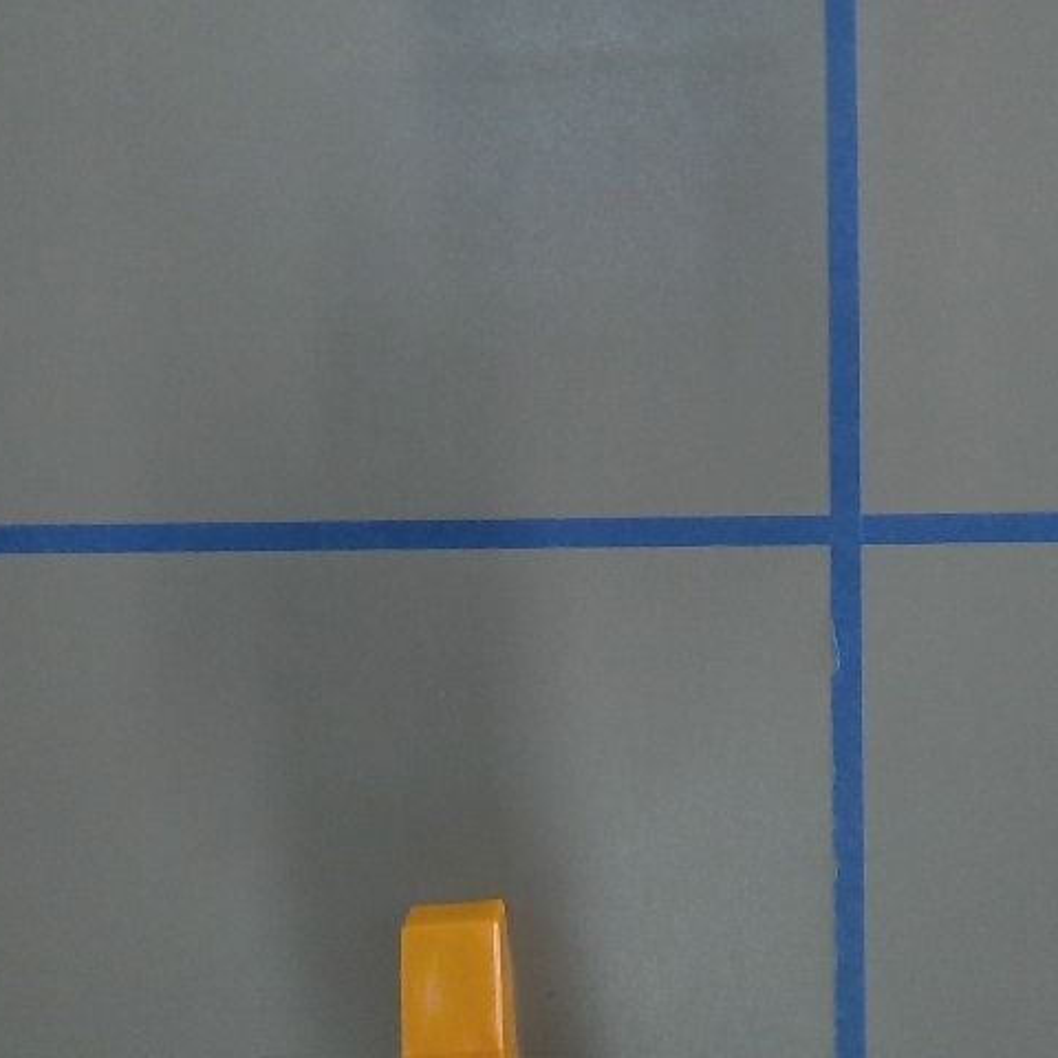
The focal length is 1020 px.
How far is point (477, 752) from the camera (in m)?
0.34
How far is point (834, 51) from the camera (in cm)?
33.3
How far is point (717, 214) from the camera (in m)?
0.34
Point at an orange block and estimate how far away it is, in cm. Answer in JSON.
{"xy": [457, 968], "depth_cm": 31.5}
